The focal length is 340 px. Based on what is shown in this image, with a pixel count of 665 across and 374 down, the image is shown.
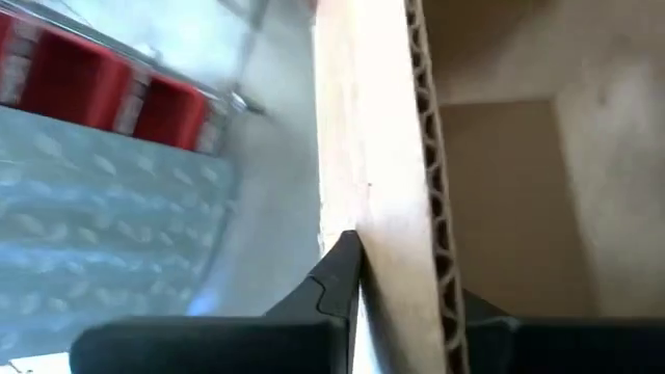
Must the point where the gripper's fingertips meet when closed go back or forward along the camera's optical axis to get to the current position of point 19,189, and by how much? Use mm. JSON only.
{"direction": "forward", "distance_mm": 963}

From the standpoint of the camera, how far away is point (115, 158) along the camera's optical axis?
1.253 meters

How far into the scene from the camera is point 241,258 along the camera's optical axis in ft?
5.562

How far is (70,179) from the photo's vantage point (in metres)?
1.163

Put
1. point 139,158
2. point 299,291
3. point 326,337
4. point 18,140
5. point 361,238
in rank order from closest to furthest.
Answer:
point 326,337
point 299,291
point 361,238
point 18,140
point 139,158

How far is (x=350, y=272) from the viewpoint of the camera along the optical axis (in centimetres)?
7.6

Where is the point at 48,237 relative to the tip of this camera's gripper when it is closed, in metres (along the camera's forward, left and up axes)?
(1.056, 1.016, -0.147)

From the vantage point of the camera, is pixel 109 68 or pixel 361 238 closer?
pixel 361 238

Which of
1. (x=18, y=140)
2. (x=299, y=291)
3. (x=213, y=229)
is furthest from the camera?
(x=213, y=229)

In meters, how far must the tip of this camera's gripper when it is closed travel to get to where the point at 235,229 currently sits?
1.721

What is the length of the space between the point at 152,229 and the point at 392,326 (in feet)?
5.156

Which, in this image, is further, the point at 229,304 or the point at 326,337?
the point at 229,304

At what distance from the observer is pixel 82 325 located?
4.415ft

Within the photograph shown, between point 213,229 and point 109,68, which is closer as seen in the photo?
point 109,68

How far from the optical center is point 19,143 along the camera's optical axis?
3.420 ft

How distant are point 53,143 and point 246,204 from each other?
82.1cm

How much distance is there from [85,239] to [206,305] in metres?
0.710

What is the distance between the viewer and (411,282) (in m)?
0.069

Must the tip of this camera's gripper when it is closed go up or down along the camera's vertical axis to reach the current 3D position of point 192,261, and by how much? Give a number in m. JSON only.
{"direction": "down", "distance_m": 0.328}

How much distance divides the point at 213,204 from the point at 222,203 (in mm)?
50

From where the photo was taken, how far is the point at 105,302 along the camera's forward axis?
4.520 feet

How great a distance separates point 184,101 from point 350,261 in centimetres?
160.0

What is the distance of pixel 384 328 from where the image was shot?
0.081 m

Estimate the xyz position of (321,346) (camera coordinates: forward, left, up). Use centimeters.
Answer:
(3.5, 0.1, -1.6)

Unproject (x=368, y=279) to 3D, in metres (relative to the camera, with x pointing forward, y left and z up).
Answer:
(0.093, -0.009, -0.025)

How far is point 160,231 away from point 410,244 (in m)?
1.602

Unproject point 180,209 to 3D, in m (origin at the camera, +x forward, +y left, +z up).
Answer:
(1.502, 0.694, -0.086)
